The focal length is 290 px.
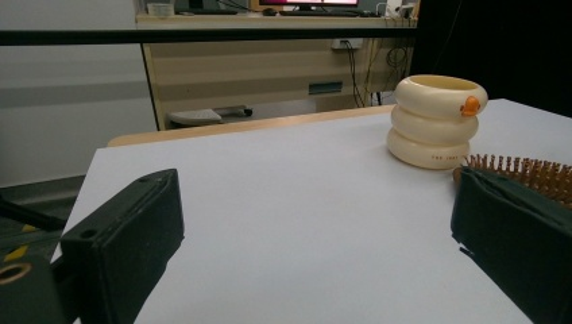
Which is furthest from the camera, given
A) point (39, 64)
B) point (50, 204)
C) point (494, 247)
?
point (50, 204)

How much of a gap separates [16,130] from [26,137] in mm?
38

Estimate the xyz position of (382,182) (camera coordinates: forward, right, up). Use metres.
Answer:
(0.333, 0.111, -0.025)

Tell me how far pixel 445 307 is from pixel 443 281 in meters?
0.022

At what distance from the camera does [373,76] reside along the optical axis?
5.635 ft

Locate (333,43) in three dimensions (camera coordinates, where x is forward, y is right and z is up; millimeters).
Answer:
(1523, 253, 614)

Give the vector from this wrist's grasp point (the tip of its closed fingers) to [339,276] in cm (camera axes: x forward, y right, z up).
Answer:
(10.2, 2.9, -7.8)

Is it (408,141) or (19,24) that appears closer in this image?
(408,141)

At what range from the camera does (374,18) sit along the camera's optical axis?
1.572 metres

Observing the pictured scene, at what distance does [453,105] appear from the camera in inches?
12.41

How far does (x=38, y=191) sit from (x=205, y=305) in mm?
1531

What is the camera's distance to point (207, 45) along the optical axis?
1.318 meters

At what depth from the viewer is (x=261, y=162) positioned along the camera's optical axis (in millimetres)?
367

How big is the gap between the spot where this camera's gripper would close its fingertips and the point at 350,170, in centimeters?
25.2

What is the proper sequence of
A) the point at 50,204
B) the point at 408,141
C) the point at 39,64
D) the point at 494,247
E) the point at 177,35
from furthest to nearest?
1. the point at 50,204
2. the point at 39,64
3. the point at 177,35
4. the point at 408,141
5. the point at 494,247

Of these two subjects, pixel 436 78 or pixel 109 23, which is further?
pixel 109 23

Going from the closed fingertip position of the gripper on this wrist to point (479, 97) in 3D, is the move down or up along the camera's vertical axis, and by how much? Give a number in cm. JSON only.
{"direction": "up", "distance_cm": 7.6}

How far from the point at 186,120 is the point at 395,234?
6.049 feet

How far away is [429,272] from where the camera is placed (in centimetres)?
21.9

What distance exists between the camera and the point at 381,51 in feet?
5.440

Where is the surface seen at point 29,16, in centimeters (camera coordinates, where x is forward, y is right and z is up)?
(104.3, -92.1, 51.9)

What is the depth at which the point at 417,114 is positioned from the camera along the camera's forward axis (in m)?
0.340

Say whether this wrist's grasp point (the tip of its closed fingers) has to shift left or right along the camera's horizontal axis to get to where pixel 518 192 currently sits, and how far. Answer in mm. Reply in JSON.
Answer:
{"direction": "right", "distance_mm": 48}

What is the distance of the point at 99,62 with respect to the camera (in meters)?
1.178

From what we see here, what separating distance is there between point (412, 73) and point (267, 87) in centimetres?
75.9

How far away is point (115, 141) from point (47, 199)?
119.6cm
